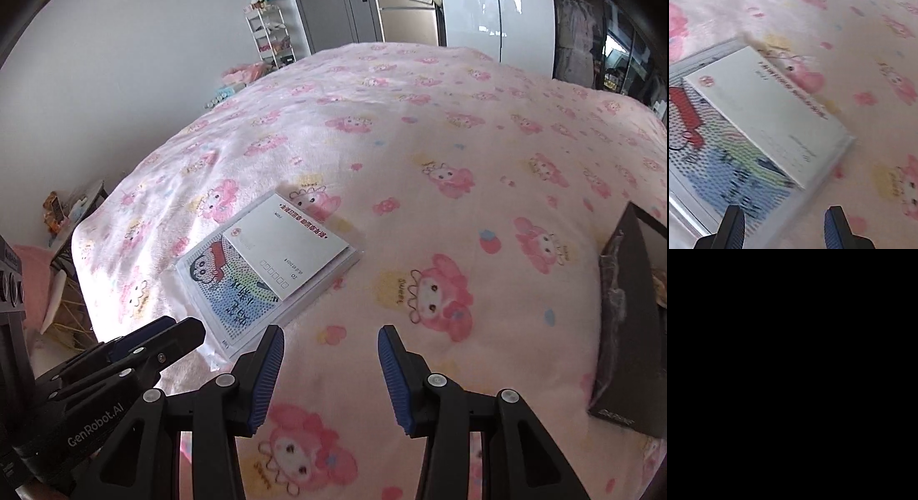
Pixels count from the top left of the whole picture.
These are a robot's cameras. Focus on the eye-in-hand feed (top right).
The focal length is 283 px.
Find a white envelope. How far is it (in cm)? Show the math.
Location: (770, 109)
Opposite edges: (718, 60), (833, 168)
Size in pixels = √((833 - 718)² + (168 - 60)²) = 158 px
Actual size ≈ 14.7 cm
Distance from the camera = focal length · actual size / size in pixels = 283 · 14.7 / 158 = 26.3 cm
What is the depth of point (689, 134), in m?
0.21
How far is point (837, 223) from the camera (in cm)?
10.4
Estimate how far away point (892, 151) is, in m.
0.30
